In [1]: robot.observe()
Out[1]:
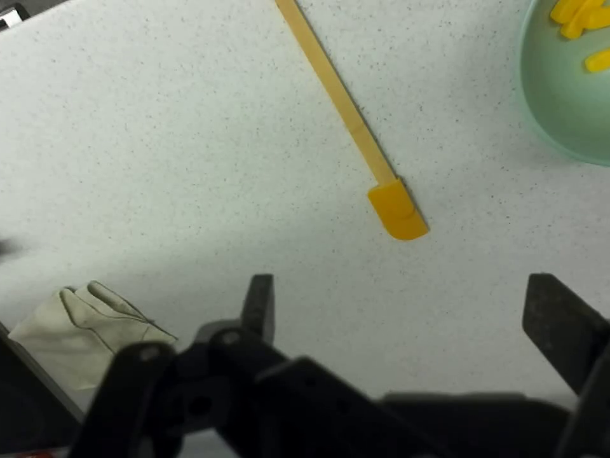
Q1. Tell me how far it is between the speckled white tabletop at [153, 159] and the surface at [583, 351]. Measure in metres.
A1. 0.419 meters.

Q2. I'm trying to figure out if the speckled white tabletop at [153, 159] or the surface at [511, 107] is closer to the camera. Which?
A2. The surface at [511, 107].

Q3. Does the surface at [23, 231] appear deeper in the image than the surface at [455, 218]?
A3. Yes.

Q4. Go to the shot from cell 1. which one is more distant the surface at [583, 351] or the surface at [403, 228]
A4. The surface at [403, 228].

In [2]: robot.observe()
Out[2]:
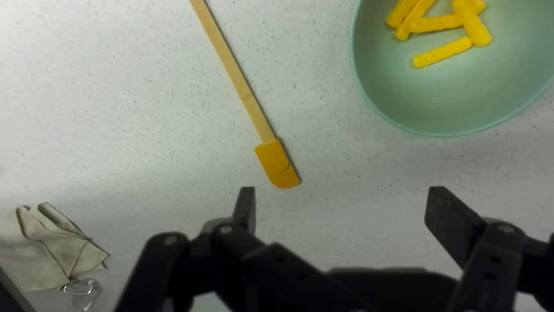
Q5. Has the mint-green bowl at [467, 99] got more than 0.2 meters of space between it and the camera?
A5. Yes.

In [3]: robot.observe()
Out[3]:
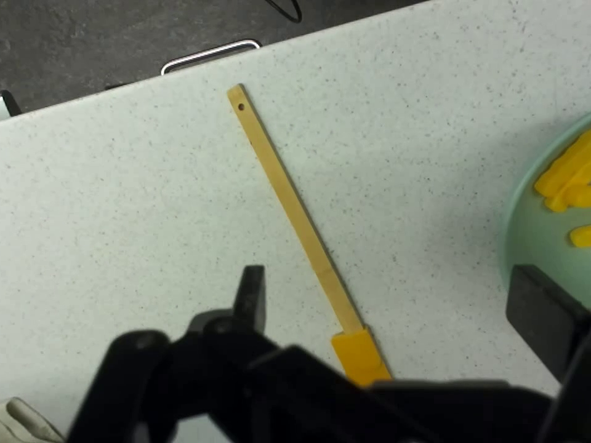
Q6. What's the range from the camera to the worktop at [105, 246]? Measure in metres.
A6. 0.397 meters.

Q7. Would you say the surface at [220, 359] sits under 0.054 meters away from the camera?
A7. No.

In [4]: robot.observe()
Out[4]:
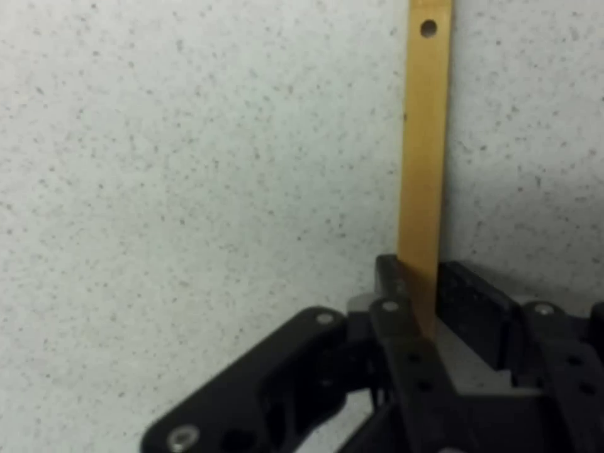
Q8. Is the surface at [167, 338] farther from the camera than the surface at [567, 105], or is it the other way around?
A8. The surface at [167, 338].

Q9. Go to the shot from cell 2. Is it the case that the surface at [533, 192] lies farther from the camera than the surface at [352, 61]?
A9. Yes.

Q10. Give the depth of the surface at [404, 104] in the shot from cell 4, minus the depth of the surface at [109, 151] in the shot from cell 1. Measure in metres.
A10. -0.317 meters.

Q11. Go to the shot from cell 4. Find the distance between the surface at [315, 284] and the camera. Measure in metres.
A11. 0.175 meters.

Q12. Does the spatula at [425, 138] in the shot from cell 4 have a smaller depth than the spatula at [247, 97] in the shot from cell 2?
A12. Yes.

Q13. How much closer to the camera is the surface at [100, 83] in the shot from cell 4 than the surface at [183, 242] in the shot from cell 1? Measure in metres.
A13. 0.353 meters.

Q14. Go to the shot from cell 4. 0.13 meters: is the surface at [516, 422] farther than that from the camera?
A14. No.

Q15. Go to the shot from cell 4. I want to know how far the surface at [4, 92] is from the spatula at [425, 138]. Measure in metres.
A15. 0.147 meters.

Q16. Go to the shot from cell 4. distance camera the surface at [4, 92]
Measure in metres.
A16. 0.170 meters.

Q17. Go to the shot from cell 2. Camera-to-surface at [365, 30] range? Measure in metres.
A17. 0.279 meters.

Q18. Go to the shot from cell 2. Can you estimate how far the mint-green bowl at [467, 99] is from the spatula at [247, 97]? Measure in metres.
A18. 0.227 meters.

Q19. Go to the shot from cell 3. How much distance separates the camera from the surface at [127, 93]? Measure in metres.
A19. 0.344 meters.

